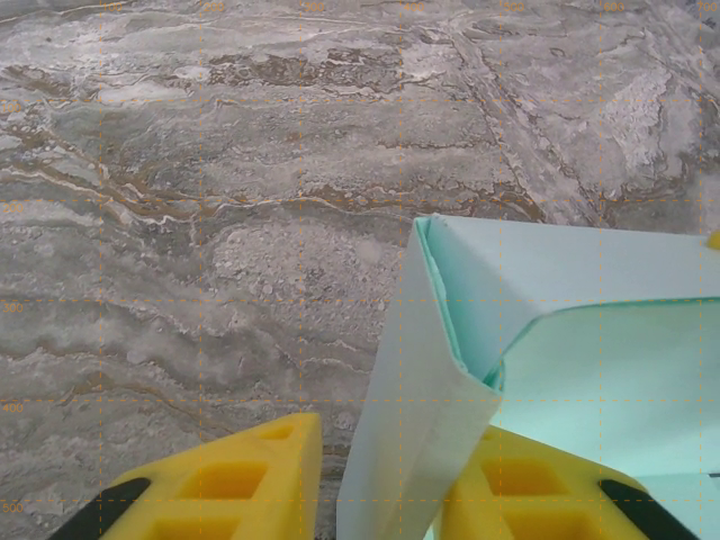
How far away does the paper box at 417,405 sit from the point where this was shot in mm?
70 mm

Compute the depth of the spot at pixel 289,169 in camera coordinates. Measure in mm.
209 mm

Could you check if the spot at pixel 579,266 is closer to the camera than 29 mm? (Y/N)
N

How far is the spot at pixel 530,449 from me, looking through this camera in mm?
72 mm

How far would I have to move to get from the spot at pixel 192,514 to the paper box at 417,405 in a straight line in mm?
35 mm

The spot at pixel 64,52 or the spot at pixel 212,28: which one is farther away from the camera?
the spot at pixel 212,28

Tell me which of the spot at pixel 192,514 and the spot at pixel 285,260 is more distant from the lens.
the spot at pixel 285,260

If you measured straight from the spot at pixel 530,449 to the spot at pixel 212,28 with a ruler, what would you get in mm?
274 mm

